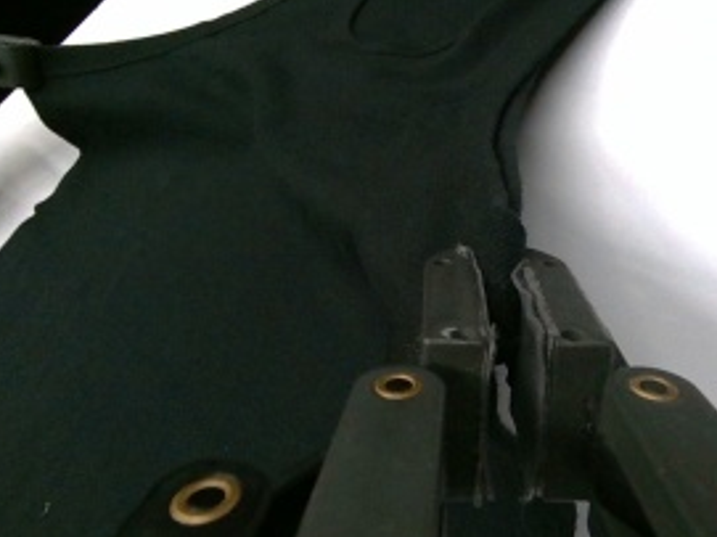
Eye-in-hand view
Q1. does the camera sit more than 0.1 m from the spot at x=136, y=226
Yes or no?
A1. Yes

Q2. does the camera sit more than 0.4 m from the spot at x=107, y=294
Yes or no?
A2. No

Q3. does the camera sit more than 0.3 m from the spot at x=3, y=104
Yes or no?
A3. Yes

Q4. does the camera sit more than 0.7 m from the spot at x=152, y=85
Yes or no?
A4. No

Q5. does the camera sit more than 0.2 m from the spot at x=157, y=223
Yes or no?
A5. Yes

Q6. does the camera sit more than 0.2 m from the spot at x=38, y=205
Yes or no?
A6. Yes

